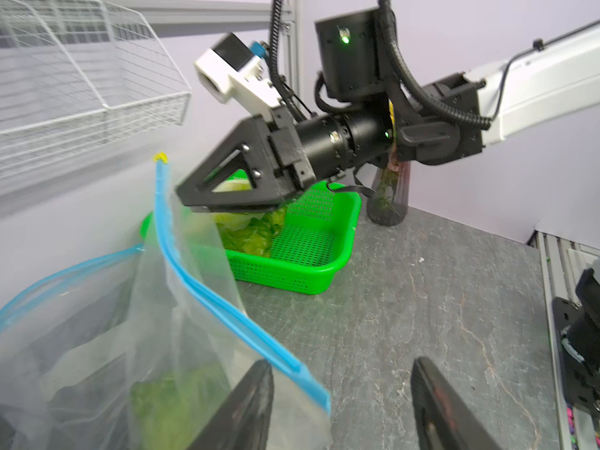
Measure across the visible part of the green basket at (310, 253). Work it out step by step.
Real size: about 24.1 cm
Edges: (257, 283), (360, 207)
Apparent size = sqrt((360 - 257)^2 + (283 - 207)^2) = 128 px
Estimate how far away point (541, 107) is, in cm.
21.6
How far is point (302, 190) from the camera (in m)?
0.221
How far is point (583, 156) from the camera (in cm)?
57.5
